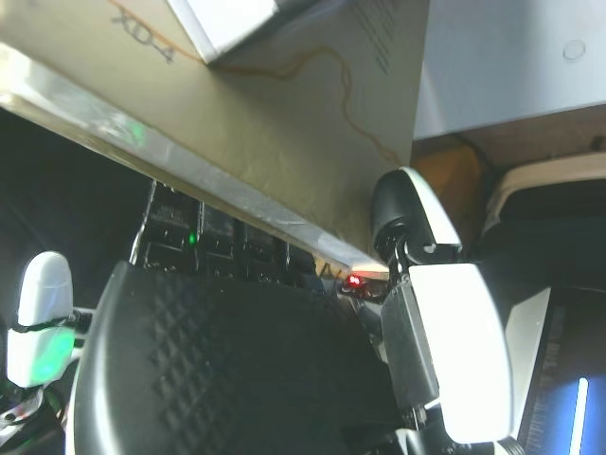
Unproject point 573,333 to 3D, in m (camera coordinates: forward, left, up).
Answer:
(0.525, -0.448, -0.142)

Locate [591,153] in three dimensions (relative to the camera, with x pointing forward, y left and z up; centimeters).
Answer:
(61.3, -56.3, 19.6)

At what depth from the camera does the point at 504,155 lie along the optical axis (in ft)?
2.40

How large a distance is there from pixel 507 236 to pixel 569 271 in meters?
0.12

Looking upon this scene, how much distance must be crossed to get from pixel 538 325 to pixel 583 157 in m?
0.34

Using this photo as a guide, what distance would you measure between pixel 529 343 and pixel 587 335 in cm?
10.1

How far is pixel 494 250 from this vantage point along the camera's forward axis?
2.211 feet

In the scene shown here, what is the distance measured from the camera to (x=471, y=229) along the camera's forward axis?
0.71 meters

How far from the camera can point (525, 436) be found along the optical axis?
0.46 metres

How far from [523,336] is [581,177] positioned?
325mm

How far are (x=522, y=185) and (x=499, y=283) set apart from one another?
9.09 inches

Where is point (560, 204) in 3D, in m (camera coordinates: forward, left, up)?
(0.557, -0.448, 0.084)

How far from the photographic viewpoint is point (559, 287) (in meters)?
0.61

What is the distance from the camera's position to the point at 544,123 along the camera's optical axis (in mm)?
627

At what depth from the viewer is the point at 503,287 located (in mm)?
737

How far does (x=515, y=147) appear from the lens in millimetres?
702

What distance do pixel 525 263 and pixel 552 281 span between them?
5.9 centimetres

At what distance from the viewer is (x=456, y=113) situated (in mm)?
291
